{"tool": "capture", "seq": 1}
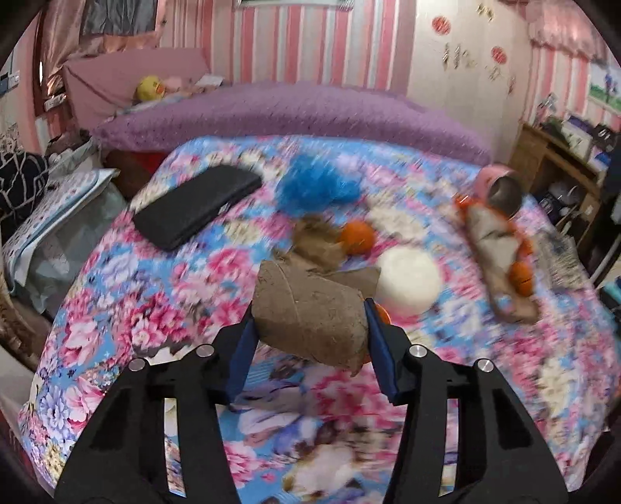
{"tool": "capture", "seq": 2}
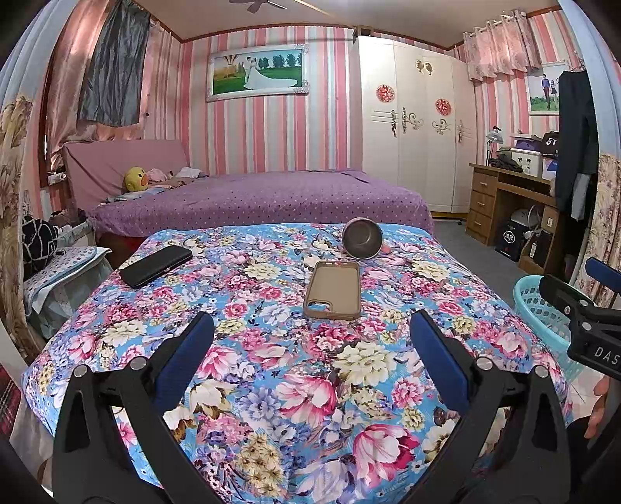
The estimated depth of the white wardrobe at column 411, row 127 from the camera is 2.241 metres.
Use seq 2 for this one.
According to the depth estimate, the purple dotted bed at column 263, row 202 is 1.121 metres from the camera.
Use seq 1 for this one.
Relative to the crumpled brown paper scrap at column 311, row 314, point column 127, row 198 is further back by 0.943 metres.
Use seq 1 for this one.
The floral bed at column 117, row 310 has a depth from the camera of 0.135 metres.
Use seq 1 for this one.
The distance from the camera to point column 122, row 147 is 0.837 metres.
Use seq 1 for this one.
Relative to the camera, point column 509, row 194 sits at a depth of 0.272 metres.
